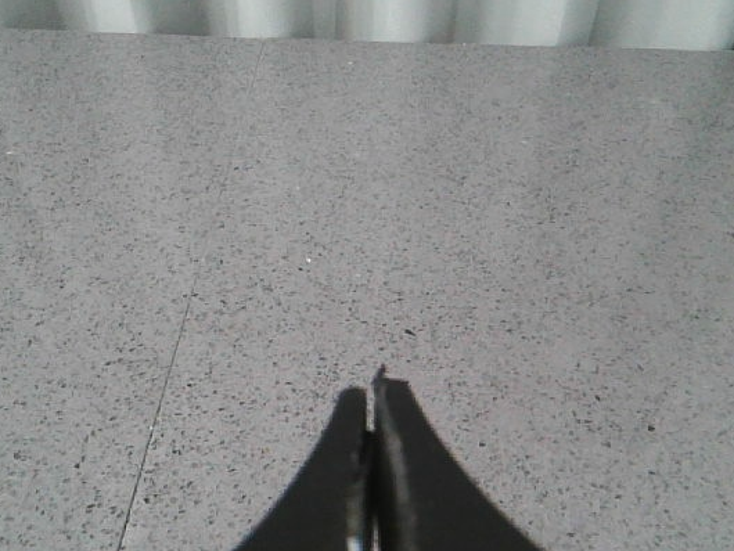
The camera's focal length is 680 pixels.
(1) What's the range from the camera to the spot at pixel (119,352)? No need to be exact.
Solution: Maybe 0.36 m.
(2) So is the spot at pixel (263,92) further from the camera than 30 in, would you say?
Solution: No.
